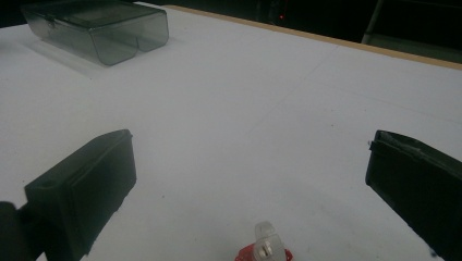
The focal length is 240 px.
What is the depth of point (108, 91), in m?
0.255
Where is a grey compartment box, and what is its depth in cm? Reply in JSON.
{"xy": [101, 29], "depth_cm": 27.8}
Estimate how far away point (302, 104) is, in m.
0.245
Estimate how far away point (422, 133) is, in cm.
21.5
